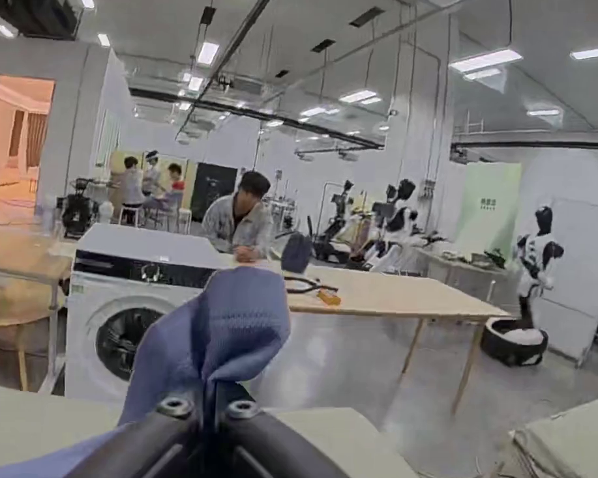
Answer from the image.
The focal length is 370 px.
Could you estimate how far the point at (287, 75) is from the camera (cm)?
889.6 cm
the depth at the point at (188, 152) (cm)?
779.7 cm
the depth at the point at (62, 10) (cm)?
397.2 cm
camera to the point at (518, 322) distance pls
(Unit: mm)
3555 mm
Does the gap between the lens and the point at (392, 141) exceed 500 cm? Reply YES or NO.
YES
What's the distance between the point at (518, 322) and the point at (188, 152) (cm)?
700.6 cm
